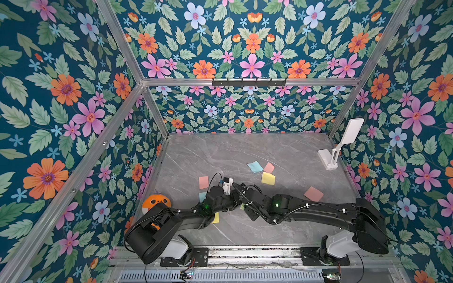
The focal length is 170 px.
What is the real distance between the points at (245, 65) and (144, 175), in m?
0.846
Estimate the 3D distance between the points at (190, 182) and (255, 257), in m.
0.510
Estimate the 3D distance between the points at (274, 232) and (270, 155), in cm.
46.5
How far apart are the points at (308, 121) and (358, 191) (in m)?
0.521
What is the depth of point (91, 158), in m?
0.616
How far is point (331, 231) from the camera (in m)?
0.823
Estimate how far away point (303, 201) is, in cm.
53.3
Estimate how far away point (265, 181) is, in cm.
99.6
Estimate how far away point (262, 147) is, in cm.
115.5
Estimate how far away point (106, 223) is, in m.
0.735
